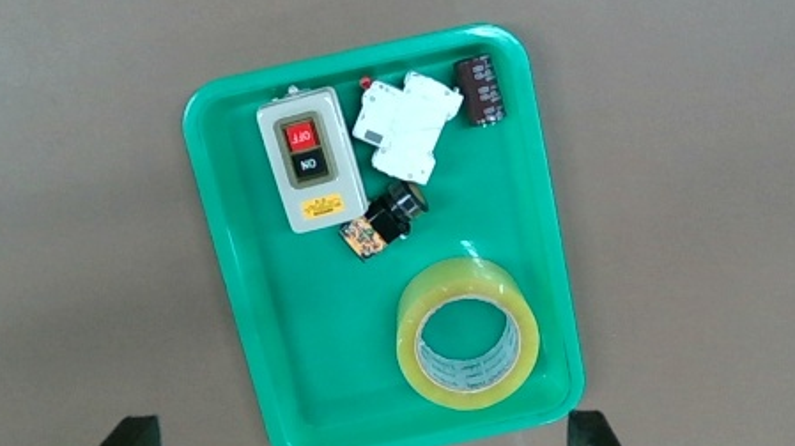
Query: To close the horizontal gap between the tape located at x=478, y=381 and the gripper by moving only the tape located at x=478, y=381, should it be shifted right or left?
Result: left
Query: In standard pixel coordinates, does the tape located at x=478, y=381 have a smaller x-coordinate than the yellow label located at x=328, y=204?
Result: no
